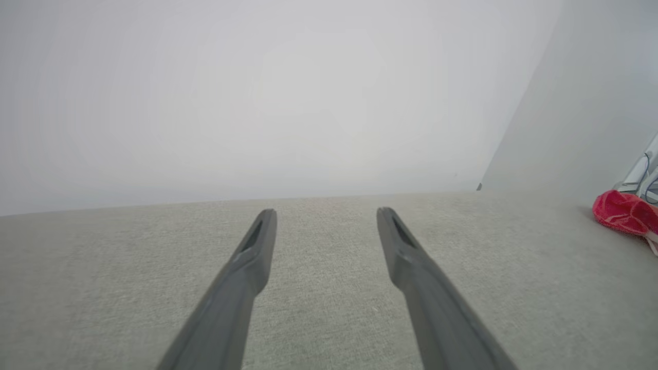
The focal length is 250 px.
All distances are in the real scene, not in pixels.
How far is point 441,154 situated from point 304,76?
0.380 meters

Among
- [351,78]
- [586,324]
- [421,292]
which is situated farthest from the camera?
[351,78]

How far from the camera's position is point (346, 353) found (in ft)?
0.532

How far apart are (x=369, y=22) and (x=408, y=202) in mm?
291

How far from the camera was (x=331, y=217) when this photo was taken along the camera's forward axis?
301 millimetres

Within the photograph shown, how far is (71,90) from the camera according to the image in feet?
1.034

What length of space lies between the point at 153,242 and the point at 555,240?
0.469m

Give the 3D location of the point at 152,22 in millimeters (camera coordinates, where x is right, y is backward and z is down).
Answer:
(-217, -307, -191)

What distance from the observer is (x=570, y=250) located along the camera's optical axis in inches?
11.50

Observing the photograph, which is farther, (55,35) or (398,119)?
(398,119)

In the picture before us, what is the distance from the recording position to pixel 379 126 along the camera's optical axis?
19.76 inches

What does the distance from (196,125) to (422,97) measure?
1.382ft

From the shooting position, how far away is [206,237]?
25.2 cm

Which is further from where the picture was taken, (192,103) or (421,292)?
(192,103)

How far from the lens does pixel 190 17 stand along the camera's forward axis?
31.8 cm

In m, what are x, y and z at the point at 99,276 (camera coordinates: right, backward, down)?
(-0.185, -0.198, 0.085)

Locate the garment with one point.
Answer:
[619, 213]

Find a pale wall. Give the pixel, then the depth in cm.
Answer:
[257,103], 40.4 cm

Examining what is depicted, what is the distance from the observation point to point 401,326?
182 mm
